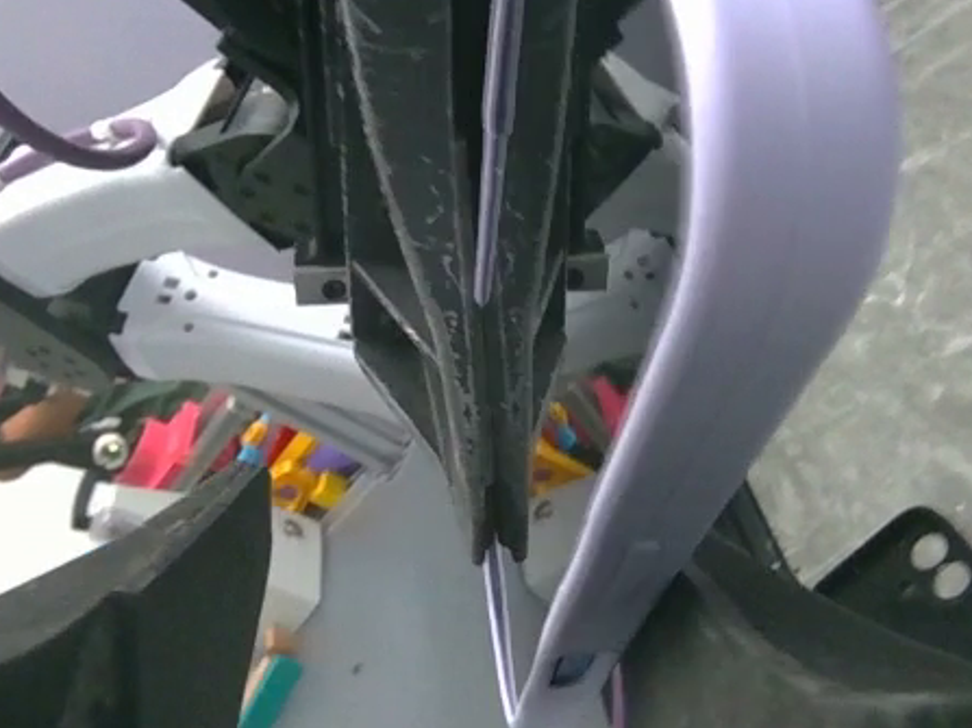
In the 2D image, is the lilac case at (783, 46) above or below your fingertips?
Above.

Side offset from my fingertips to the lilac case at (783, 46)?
Right: 24 mm.

